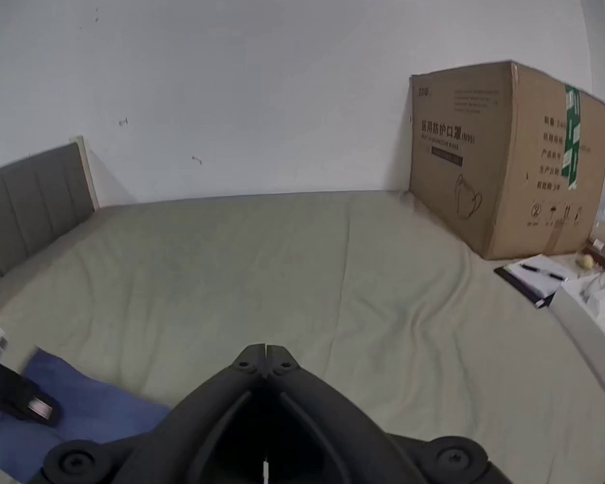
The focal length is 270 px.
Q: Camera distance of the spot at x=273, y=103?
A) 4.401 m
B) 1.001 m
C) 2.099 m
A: B
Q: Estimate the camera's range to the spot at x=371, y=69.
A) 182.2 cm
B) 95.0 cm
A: B
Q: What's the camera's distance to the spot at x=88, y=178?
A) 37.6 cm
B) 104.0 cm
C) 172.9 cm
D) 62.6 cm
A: B
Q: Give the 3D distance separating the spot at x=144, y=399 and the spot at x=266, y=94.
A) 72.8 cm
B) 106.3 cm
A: B
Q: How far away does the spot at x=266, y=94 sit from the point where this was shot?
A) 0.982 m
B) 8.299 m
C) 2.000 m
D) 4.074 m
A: A
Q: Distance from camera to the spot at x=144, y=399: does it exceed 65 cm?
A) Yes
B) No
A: B
